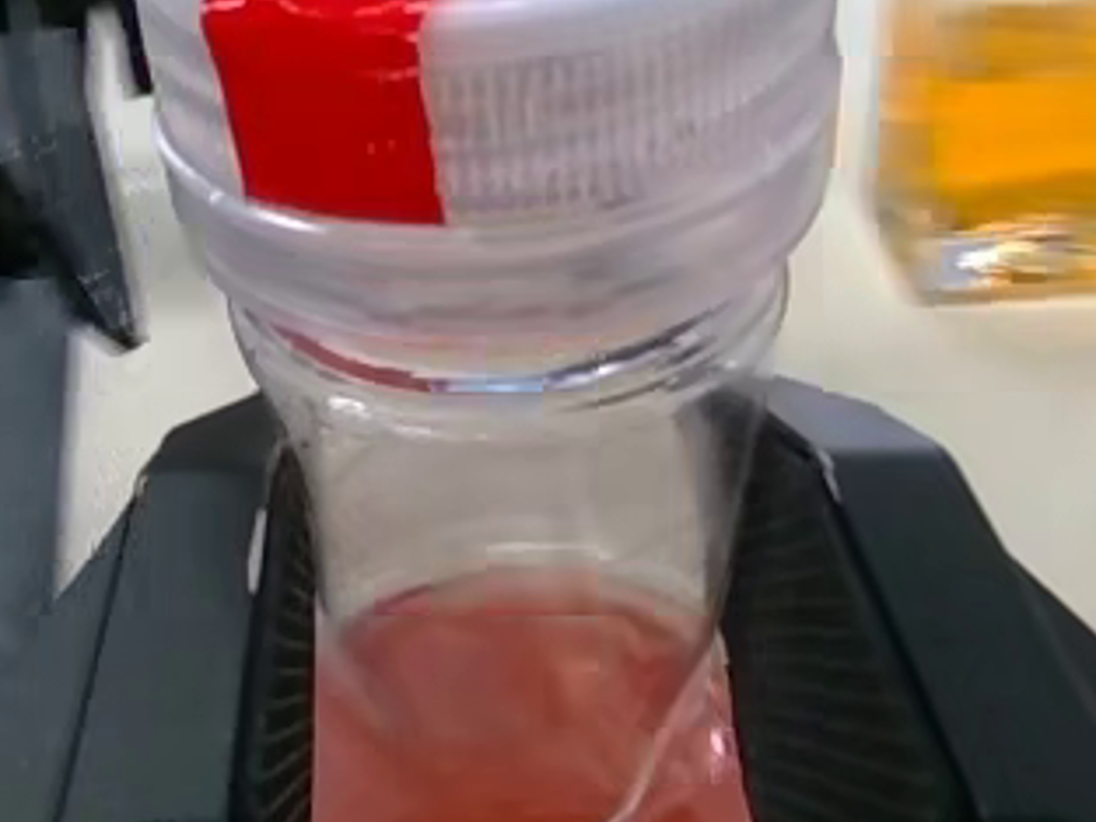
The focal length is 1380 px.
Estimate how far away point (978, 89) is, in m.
0.347
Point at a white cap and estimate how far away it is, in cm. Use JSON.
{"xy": [628, 40], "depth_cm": 6.2}
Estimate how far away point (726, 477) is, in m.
0.081
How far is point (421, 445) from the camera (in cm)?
7.7
